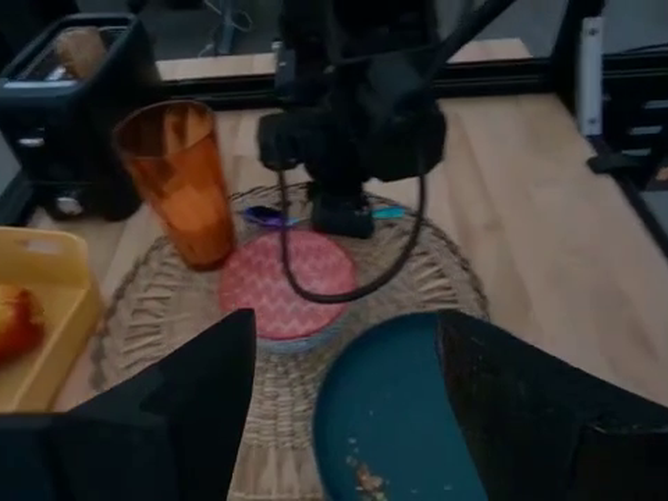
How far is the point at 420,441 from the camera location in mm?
352

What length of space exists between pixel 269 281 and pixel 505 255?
256 mm

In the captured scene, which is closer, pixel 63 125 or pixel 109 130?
pixel 63 125

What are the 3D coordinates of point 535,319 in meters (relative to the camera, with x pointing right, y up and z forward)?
(0.190, -0.065, 0.433)

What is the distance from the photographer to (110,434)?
0.045 meters

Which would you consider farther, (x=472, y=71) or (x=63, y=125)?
(x=472, y=71)

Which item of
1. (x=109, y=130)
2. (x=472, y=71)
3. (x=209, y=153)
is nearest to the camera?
(x=209, y=153)

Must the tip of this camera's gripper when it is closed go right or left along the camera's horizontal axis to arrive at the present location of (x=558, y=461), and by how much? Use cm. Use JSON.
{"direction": "right", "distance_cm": 2.7}

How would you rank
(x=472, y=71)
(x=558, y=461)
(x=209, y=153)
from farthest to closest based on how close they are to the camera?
1. (x=472, y=71)
2. (x=209, y=153)
3. (x=558, y=461)

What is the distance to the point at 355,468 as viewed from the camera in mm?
337

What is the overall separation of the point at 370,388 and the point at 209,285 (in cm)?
20.0

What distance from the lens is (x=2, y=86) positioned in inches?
17.88

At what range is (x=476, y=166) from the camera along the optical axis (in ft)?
1.928

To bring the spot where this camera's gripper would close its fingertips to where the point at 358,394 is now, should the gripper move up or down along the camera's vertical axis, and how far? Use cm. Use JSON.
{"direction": "down", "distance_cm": 10.0}

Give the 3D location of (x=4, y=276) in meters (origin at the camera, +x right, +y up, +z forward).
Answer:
(-0.346, -0.027, 0.454)

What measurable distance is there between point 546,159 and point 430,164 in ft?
1.032

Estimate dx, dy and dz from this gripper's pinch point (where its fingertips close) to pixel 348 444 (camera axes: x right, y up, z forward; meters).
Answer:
(0.006, -0.131, 0.238)

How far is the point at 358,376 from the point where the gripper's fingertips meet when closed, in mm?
289

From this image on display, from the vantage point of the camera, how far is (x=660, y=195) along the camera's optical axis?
1746mm

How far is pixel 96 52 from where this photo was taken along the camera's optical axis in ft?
1.687

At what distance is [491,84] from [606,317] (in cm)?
40.9

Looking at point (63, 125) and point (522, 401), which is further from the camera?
point (63, 125)

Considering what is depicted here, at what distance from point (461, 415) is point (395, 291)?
1.185 ft

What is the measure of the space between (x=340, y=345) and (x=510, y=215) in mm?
258

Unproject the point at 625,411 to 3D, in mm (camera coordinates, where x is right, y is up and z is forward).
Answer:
(39, -22, 62)

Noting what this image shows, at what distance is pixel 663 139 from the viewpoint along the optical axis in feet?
2.439

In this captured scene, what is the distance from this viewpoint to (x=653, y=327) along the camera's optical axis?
0.424 meters
